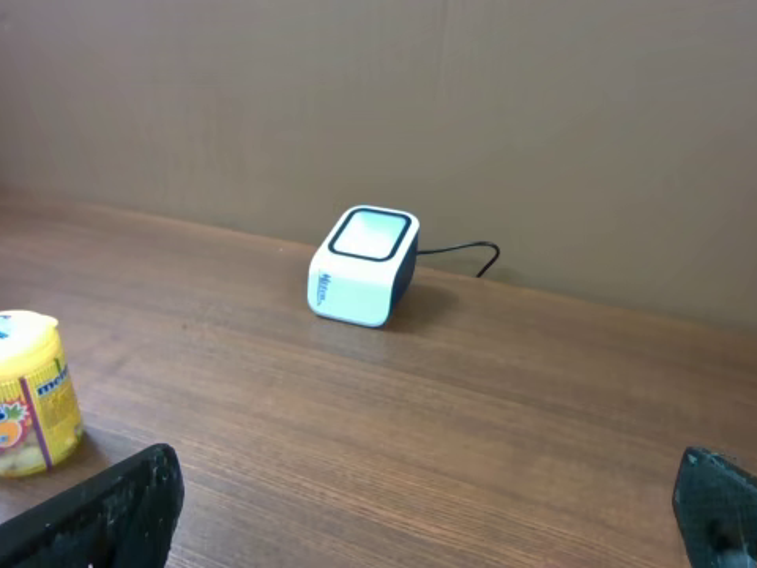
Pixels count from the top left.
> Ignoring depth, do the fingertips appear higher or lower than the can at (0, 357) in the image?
Lower
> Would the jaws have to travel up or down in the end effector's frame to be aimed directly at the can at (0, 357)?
Down
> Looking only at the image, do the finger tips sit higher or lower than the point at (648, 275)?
Lower
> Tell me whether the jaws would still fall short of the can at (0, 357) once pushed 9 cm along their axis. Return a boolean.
True
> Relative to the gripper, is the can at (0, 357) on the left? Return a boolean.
True
